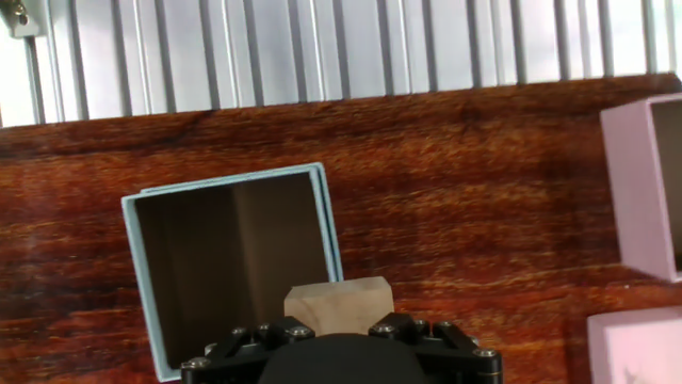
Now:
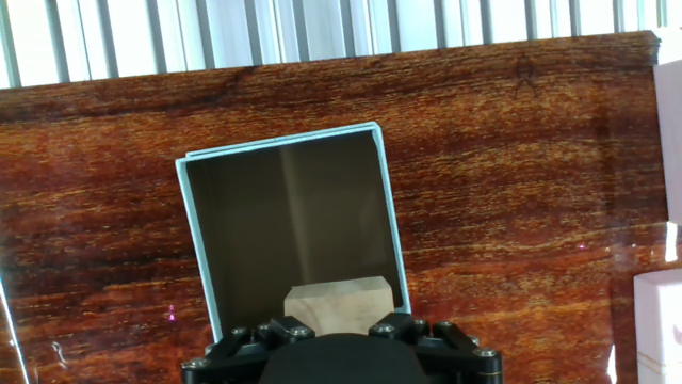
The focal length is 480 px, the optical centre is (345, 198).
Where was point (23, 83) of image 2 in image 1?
[4, 125]
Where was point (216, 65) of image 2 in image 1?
[177, 110]
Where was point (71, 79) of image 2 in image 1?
[47, 121]
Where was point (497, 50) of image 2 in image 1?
[442, 97]
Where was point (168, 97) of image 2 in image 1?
[132, 138]
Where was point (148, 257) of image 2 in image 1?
[110, 286]
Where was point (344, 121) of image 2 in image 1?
[297, 160]
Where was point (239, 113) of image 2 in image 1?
[197, 153]
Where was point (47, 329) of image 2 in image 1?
[15, 351]
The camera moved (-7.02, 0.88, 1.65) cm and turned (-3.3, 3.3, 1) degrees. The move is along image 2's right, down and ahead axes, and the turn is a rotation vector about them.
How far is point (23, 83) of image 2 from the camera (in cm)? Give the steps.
Same point in image 1: (4, 125)
Lens distortion: small
Corrected for the turn = (4, 125) rotated by (3.3, -3.3, -1) degrees = (-45, 99)
Disparity in x = -45 - 23 = -68 px
Pixels from centre = -45 - 345 = -390 px
Depth = (focal length * move right - pixels from centre * move ahead) / disparity = (480 * (-7.02) - (-390) * 1.65) / (-68) = (-3369.6 - (-643.5)) / (-68) = -2726.1 / (-68) = 40.1 cm
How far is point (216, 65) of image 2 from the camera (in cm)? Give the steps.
Same point in image 1: (177, 110)
Lens distortion: small
Corrected for the turn = (177, 110) rotated by (3.3, -3.3, -1) degrees = (141, 82)
Disparity in x = 141 - 216 = -75 px
Pixels from centre = 141 - 345 = -204 px
Depth = (focal length * move right - pixels from centre * move ahead) / disparity = (480 * (-7.02) - (-204) * 1.65) / (-75) = (-3369.6 - (-336.6)) / (-75) = -3033 / (-75) = 40.4 cm
